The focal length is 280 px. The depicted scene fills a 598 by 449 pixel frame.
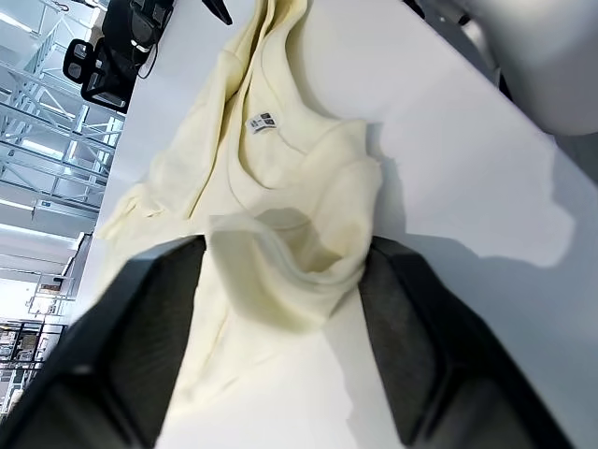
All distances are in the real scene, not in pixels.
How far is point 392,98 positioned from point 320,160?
0.040 metres

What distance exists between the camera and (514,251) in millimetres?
74

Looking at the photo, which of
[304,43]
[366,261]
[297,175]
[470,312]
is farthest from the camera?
[304,43]

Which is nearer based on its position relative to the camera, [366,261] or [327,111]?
[366,261]

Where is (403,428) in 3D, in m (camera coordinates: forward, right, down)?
(0.065, 0.024, 0.044)

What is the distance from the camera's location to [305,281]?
91 mm

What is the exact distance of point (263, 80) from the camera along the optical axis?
7.13 inches

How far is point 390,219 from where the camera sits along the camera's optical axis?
9.4 centimetres

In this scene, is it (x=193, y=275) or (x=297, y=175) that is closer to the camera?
(x=193, y=275)

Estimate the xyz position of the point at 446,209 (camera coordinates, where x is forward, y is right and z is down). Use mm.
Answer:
(87, 46, -8)

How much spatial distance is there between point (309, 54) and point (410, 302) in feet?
0.571

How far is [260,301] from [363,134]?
0.073 m

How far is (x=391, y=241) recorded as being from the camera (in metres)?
0.083

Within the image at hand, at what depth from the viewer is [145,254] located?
7.8 cm

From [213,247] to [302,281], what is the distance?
0.130 ft

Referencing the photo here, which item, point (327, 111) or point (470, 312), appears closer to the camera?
point (470, 312)

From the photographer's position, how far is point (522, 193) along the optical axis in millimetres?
76

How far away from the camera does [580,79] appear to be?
0.290ft

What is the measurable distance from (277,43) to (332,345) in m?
0.183

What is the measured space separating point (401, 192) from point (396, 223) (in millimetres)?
12

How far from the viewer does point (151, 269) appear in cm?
6.9

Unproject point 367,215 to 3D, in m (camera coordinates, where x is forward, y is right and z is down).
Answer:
(0.090, 0.023, -0.007)

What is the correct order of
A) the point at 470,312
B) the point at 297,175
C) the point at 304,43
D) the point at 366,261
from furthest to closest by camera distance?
1. the point at 304,43
2. the point at 297,175
3. the point at 366,261
4. the point at 470,312
